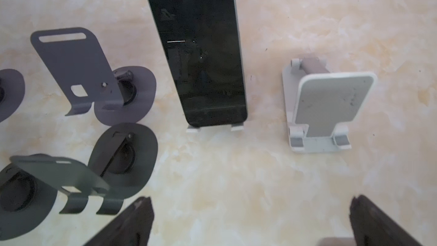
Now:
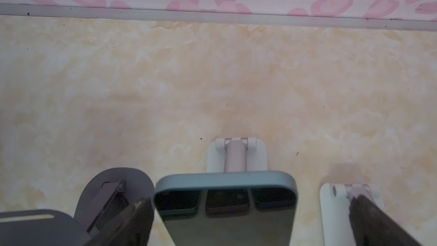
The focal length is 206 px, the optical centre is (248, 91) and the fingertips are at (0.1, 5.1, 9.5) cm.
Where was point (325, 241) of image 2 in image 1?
[285, 103]
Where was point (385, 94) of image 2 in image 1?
[339, 5]
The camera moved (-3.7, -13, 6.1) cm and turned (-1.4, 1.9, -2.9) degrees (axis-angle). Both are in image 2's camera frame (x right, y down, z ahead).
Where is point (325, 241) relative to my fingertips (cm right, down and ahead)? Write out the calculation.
Same point in image 1: (285, 103)
Lens distortion: small
With the camera's turn undone = (285, 103) rotated by (1.4, -1.9, 2.9) degrees = (277, 100)
Disparity in y = 100 − 241 = -141 px
Pixels from centre = 100 − 91 = 9 px
Depth = (focal length × move down − pixels from centre × move ahead) / disparity = (206 × (-13) − 9 × 6.1) / (-141) = (-2678 − 54.9) / (-141) = -2732.9 / (-141) = 19.4 cm
Right of the camera ≈ 7.2 cm
Down from the camera ≈ 13.2 cm
From the fingertips = (right, down, depth) − fingertips = (7.2, 13.2, 19.4) − (0.1, 5.1, 9.5) = (7.1, 8.1, 9.9) cm
Would the fingertips close on that exact spot? no
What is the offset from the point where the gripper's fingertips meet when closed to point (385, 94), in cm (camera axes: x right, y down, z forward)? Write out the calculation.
Same point in image 1: (339, 5)
Lens distortion: small, but non-square pixels can throw off triangulation
Estimated depth ≈ 26.6 cm
Right of the camera = (x − centre x) × depth / focal length = (385 − 248) × 26.6 / 206 = 17.7 cm
Down from the camera = (y − centre y) × depth / focal length = (94 − 91) × 26.6 / 206 = 0.4 cm
From the fingertips = (right, down, depth) − fingertips = (17.7, 0.4, 26.6) − (0.1, 5.1, 9.5) = (17.6, -4.7, 17.1) cm
Would the fingertips close on that exact spot? no
